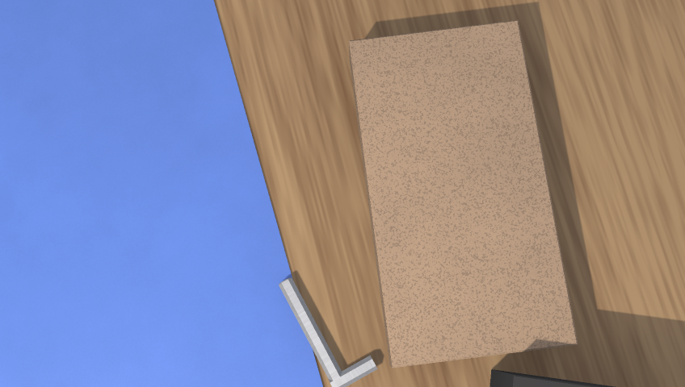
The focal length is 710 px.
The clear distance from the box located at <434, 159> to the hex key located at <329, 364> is 0.6 centimetres.
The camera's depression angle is 79°.
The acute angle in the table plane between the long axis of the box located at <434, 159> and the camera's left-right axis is 83°.
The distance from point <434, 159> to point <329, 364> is 10.9 centimetres.
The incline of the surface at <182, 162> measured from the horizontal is 0°.
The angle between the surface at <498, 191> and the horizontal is 0°.
